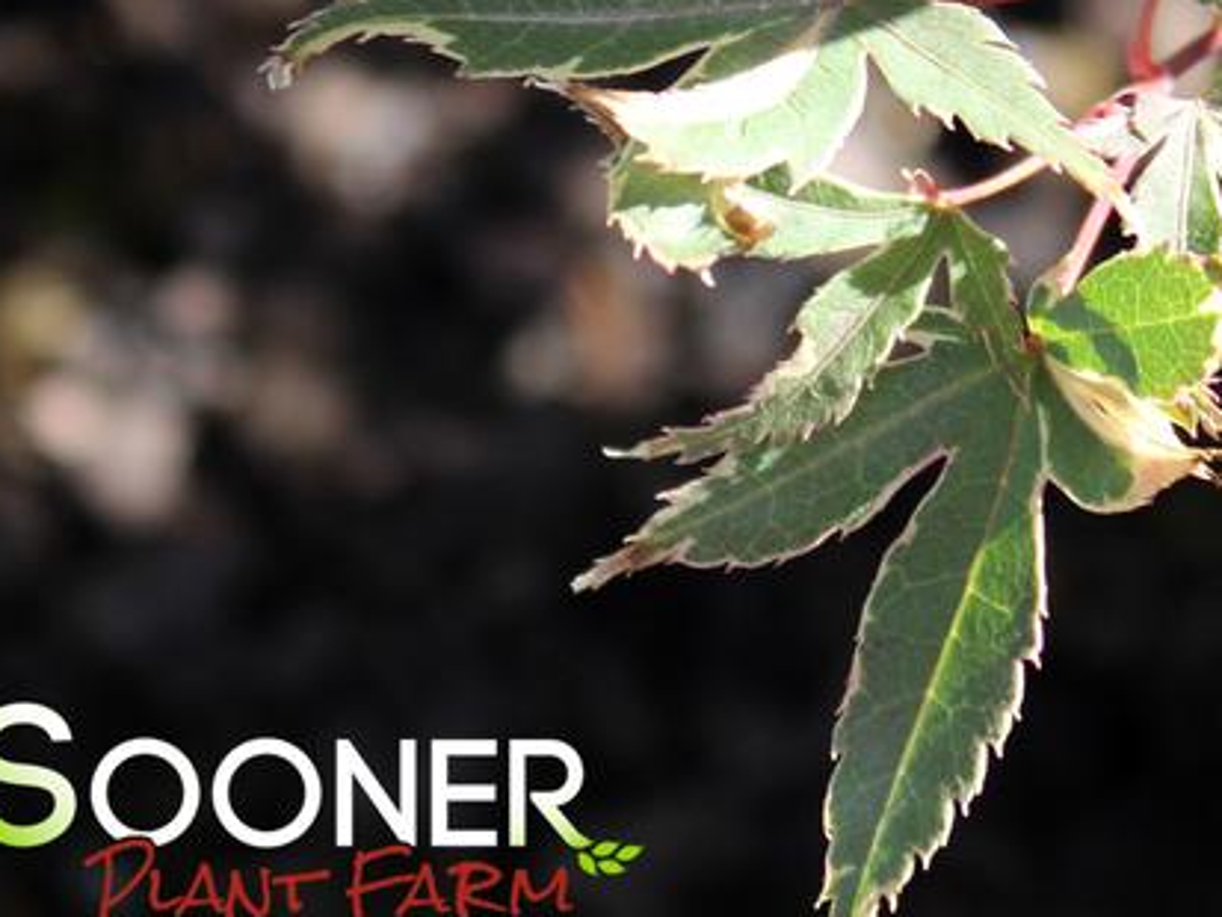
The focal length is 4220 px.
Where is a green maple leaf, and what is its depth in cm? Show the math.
Location: (711, 16)
Endpoints: (303, 22), (1102, 164)
Apparent size = √((1102 - 303)² + (164 - 22)²) = 812 px
Physical size ≈ 3.8 cm
Distance from the camera = focal length · physical size / apparent size = 4220 · 3.8 / 812 = 19.7 cm
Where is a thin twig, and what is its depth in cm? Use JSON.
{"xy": [1090, 229], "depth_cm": 19.7}
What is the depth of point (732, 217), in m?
0.192
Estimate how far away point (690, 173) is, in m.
0.191
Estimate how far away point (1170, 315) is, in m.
0.190
